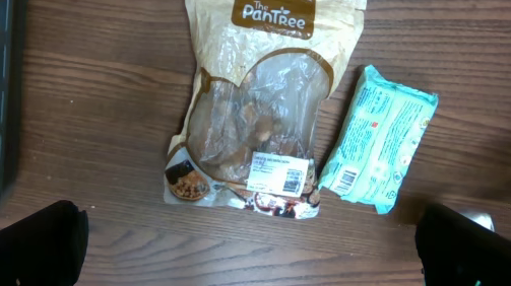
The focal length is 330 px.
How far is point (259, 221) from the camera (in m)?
0.332
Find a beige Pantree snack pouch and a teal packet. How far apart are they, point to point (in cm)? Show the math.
Beige Pantree snack pouch: at (276, 20), depth: about 28.0 cm
Teal packet: at (392, 109), depth: about 29.2 cm
Difference in the image plane: about 12.9 cm
Depth difference = 29.2 - 28.0 = 1.2 cm
Total distance = sqrt(difference in the image plane^2 + depth difference^2) = sqrt(12.9^2 + 1.2^2) = 13.0 cm
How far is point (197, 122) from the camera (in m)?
0.288
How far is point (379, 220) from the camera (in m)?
0.336
